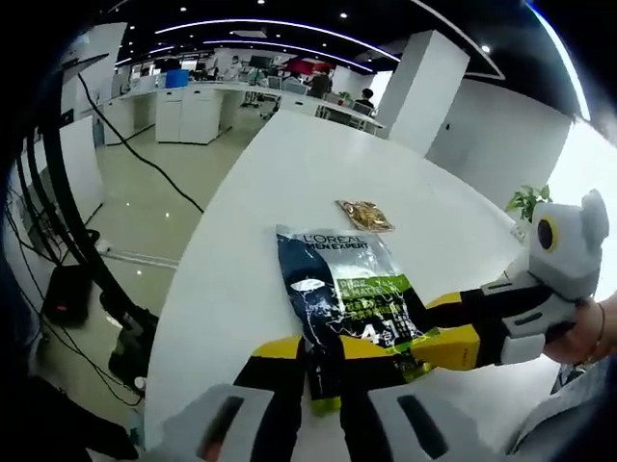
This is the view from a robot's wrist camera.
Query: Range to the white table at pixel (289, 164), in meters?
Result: about 0.30 meters
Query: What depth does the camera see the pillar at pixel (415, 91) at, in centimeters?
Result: about 183 centimeters
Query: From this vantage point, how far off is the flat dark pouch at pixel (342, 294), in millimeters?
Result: about 147 millimeters
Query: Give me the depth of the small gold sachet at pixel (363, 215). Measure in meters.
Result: about 0.25 meters
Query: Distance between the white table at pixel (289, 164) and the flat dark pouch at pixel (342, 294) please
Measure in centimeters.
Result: about 23 centimeters
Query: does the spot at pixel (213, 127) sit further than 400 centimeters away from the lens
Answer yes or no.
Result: no
